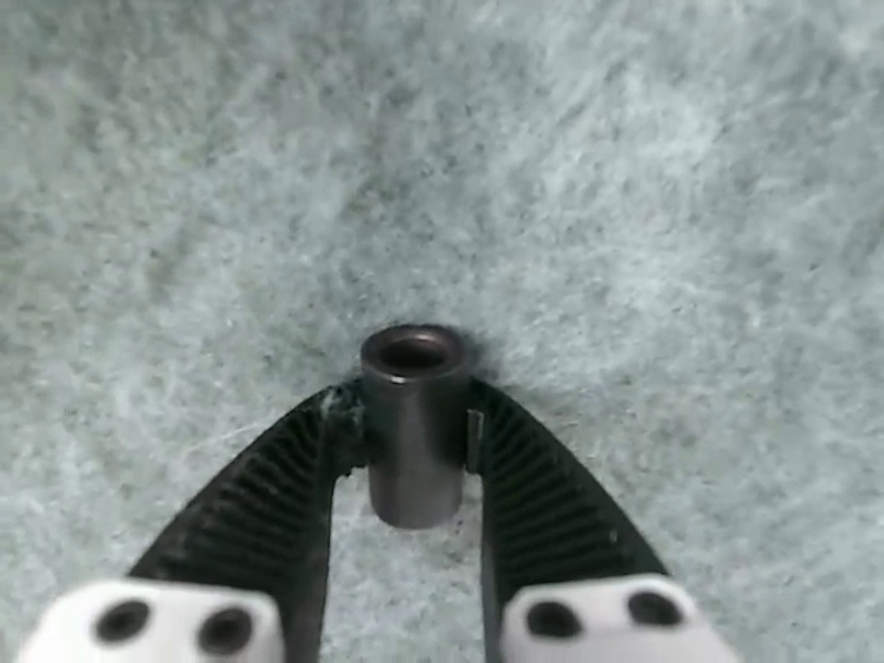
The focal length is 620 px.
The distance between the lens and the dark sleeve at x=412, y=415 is 4 in.
